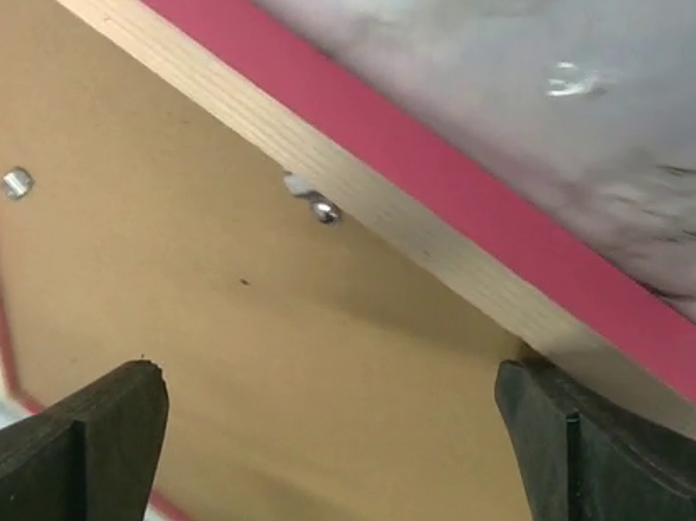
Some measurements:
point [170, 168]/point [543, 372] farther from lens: Point [170, 168].
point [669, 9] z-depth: 102 mm.
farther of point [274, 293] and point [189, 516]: Point [189, 516].
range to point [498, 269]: 129 mm.
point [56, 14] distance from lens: 167 mm.
